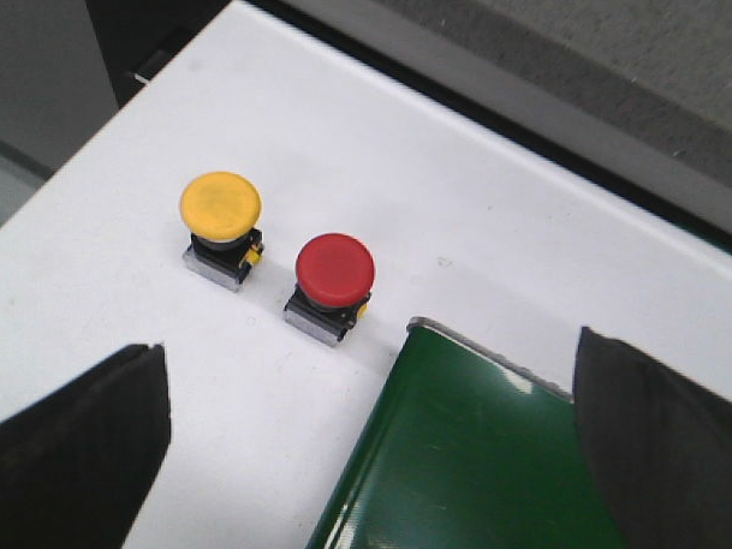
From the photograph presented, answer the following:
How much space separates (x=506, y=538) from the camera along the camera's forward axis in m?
0.252

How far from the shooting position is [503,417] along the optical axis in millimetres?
271

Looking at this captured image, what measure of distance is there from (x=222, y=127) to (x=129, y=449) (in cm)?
32.8

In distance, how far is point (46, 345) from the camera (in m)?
0.313

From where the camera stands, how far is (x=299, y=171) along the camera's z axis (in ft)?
1.258

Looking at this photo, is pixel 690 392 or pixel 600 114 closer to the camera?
pixel 690 392

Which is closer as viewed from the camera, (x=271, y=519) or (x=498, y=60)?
(x=271, y=519)

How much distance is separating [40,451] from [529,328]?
32.7 centimetres

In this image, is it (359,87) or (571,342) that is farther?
(359,87)

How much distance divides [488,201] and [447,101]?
0.285ft

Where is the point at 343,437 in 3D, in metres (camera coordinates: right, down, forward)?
(-0.012, 0.087, 0.320)

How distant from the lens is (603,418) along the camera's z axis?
3.73 inches

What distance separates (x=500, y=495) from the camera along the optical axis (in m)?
0.258

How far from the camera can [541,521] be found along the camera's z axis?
0.257 metres

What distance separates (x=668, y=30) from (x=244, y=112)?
0.275 meters

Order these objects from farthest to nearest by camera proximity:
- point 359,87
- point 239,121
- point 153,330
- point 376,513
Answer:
point 359,87 → point 239,121 → point 153,330 → point 376,513

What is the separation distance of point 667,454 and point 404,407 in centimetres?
19.2

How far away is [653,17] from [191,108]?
0.985 ft

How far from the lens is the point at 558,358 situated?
35.9 centimetres

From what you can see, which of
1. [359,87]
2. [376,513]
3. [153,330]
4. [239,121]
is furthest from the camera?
[359,87]

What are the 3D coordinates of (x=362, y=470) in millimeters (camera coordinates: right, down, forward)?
(-1, 82, 254)

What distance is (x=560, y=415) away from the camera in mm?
276

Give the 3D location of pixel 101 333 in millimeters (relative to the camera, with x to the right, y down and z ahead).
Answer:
(-141, 31, 321)
